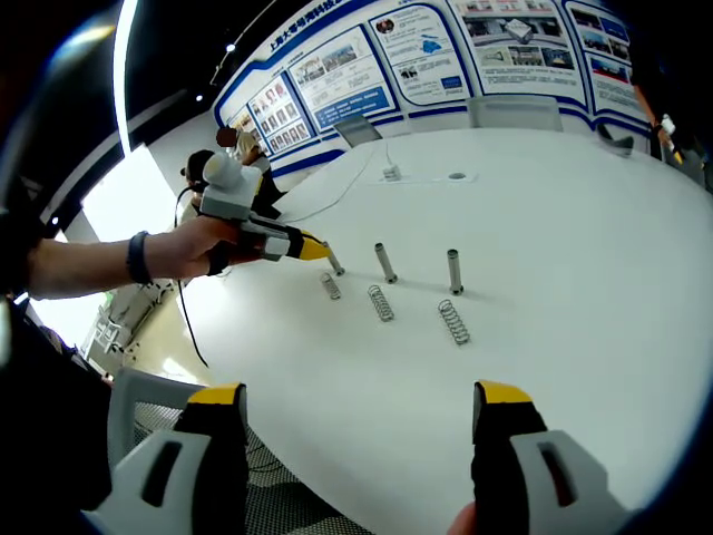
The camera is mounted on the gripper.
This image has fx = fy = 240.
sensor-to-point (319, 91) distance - 205cm
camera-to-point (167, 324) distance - 233cm
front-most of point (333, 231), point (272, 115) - point (333, 231)
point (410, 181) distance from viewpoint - 53cm
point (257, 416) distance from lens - 22cm
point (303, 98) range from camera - 220cm
